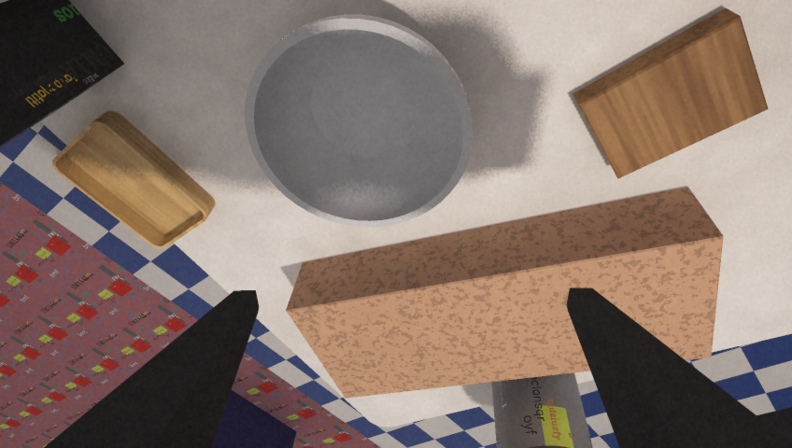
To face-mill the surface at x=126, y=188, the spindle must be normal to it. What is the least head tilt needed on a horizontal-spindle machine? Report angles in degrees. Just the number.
90

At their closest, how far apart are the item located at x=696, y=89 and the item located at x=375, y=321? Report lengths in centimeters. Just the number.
2.2

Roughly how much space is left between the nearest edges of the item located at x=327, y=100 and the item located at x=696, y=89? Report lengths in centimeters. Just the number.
4.7

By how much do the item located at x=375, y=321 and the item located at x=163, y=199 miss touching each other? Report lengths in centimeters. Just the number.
6.1

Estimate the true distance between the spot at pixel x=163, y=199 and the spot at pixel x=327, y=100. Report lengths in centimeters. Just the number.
11.8

